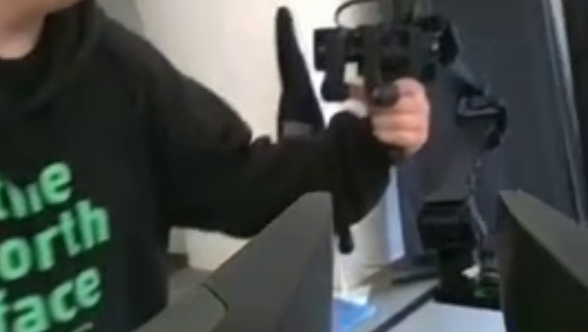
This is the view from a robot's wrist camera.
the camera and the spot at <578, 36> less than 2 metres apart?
yes
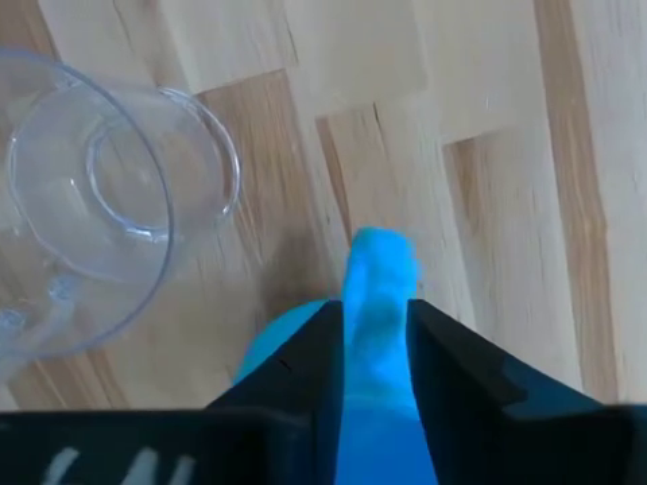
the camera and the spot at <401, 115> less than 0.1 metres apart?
no
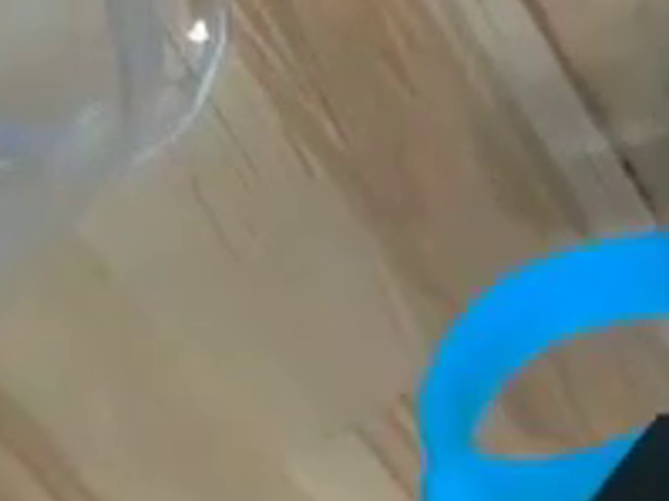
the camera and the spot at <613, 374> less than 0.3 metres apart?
yes
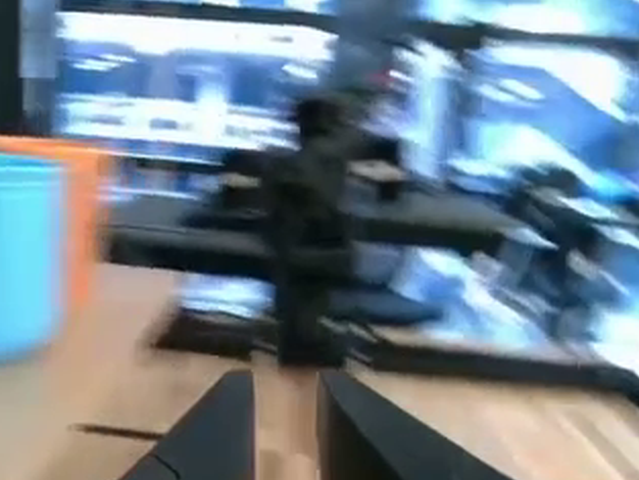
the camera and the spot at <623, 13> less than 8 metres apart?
yes
